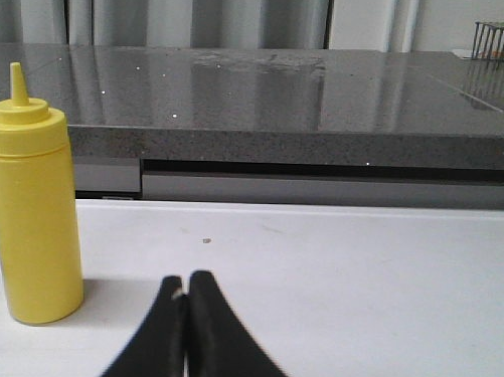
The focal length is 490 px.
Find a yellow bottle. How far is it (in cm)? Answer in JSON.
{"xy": [25, 154], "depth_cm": 33.6}
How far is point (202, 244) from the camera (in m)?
0.514
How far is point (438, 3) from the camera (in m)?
1.086
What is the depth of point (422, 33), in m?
1.112
